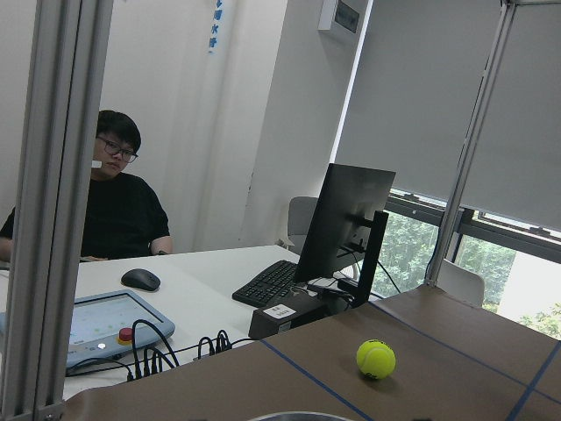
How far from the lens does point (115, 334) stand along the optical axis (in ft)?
2.710

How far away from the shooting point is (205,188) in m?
2.548

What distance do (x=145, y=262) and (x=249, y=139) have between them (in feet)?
3.944

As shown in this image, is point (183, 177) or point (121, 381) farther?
point (183, 177)

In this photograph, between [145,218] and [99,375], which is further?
[145,218]

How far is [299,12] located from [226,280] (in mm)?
1684

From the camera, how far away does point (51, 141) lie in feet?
1.363

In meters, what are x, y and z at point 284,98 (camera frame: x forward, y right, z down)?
(2.364, 0.022, -0.659)

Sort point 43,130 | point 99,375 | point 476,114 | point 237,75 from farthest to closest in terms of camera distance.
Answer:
1. point 237,75
2. point 476,114
3. point 99,375
4. point 43,130

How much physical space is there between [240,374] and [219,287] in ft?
1.970

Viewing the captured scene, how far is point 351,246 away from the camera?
1.244 m

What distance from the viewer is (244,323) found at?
1.058 meters

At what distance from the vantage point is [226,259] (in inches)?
59.62

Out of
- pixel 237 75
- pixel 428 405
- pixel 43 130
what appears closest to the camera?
pixel 43 130

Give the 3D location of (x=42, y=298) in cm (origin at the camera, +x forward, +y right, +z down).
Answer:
(44.7, -26.2, 9.5)

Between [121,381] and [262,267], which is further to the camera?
[262,267]

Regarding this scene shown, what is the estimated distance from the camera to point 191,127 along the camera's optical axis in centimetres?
256.6

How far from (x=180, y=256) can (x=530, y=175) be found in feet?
6.383

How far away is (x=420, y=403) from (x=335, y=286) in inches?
27.13

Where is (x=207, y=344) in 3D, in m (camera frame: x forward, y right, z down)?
(0.884, -0.159, 0.287)

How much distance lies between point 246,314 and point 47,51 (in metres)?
0.847

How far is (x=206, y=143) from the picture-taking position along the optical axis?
2.517 metres

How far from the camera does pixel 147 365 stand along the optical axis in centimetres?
71.9
